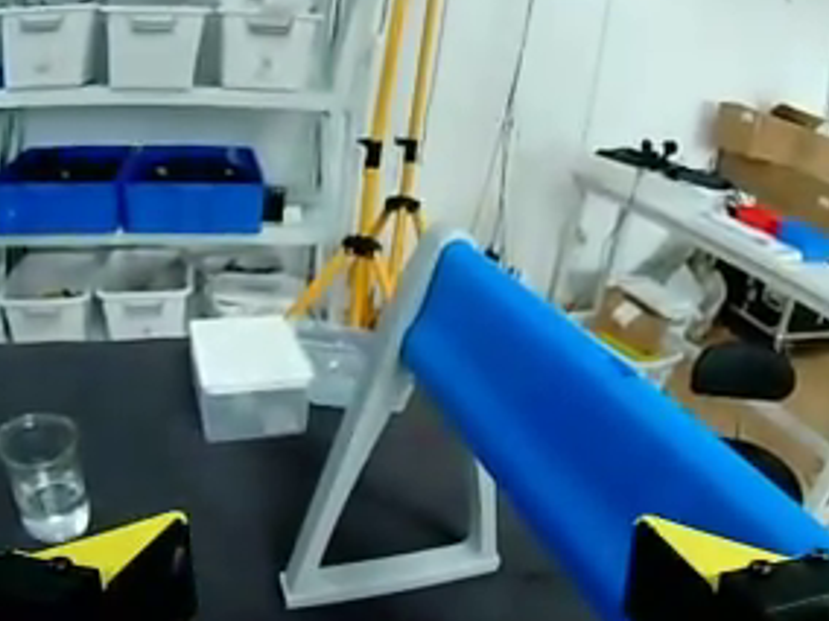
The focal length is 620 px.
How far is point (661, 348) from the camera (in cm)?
214.6
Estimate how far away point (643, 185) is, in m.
2.146
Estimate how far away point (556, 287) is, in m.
2.748
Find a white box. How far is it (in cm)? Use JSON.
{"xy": [249, 362], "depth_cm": 56.5}
